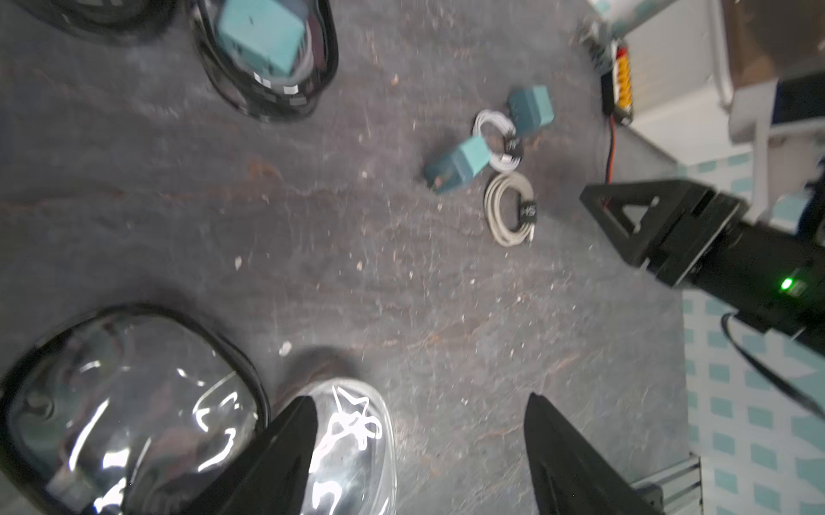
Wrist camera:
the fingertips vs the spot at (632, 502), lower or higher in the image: Higher.
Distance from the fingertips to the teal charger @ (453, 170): 7.1 inches.
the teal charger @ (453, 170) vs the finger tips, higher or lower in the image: Higher.
